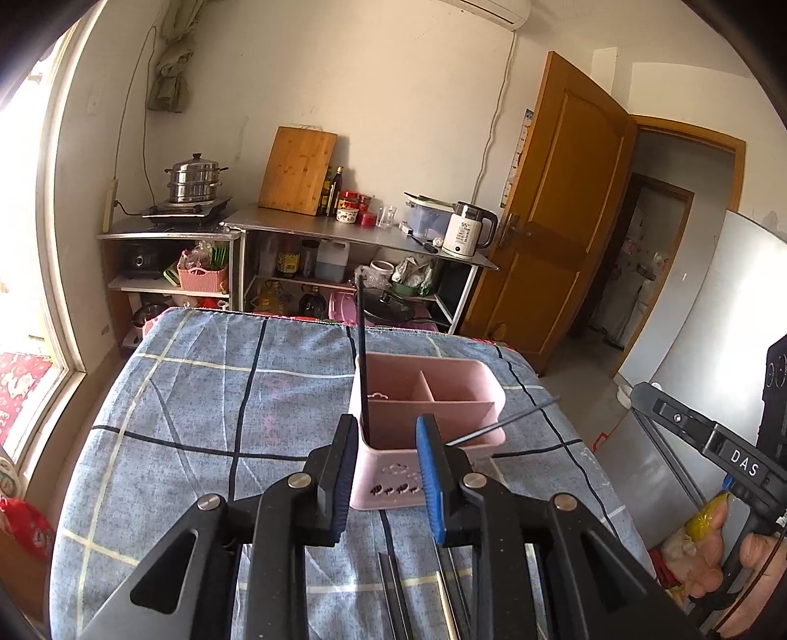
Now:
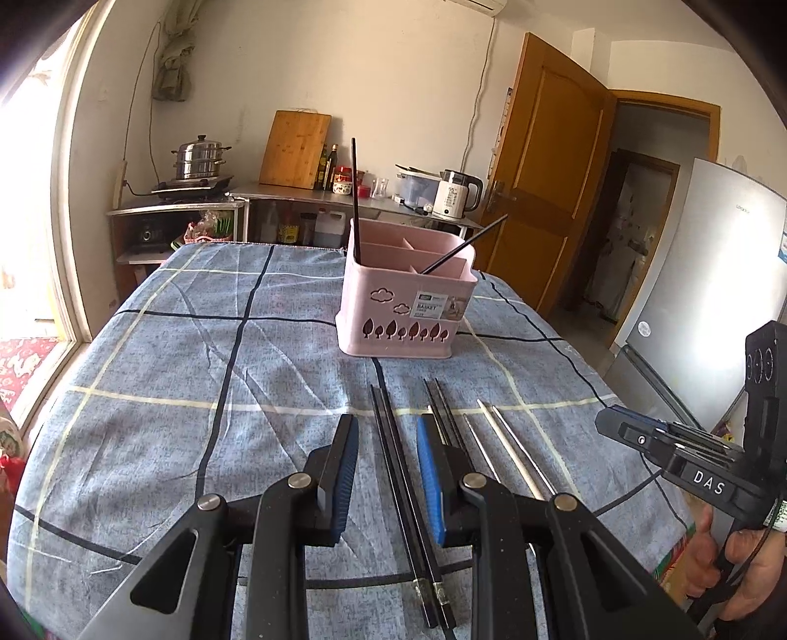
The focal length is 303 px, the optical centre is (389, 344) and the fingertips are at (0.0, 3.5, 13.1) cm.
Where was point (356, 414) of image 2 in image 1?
[365, 590]
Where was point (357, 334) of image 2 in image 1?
[364, 494]
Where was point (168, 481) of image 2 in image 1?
out of view
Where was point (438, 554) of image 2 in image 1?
out of view
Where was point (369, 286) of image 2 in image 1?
[380, 465]
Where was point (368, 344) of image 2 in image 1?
[376, 500]
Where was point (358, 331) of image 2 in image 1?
[365, 492]
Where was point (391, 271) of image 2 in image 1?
[406, 451]
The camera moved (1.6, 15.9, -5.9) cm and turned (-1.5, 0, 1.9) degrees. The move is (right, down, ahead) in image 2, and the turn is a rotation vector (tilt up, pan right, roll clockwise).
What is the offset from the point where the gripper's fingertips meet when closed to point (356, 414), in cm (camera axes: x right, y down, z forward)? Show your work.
Match in image 1: (365, 590)
Lens distortion: too large to triangulate
Estimated depth ≈ 27.8 cm
Right of the camera = (x − centre x) × depth ÷ focal length = (356 − 389) × 27.8 ÷ 303 = -3.0 cm
Down from the camera = (y − centre y) × depth ÷ focal length = (414 − 344) × 27.8 ÷ 303 = 6.4 cm
Offset = (right, down, depth) − fingertips = (-3.0, 6.4, 27.8) − (0.0, 3.5, 13.1) = (-3.0, 2.9, 14.7) cm
Would closing now pinch that exact spot? no
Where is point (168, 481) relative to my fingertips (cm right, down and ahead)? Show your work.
Match in image 1: out of view, so can't triangulate
Estimated depth ≈ 16.7 cm
Right of the camera ≈ -16.8 cm
Down from the camera ≈ 10.4 cm
Offset = (right, down, depth) − fingertips = (-16.8, 10.4, 16.7) − (0.0, 3.5, 13.1) = (-16.8, 6.9, 3.6) cm
Would closing now pinch that exact spot? no
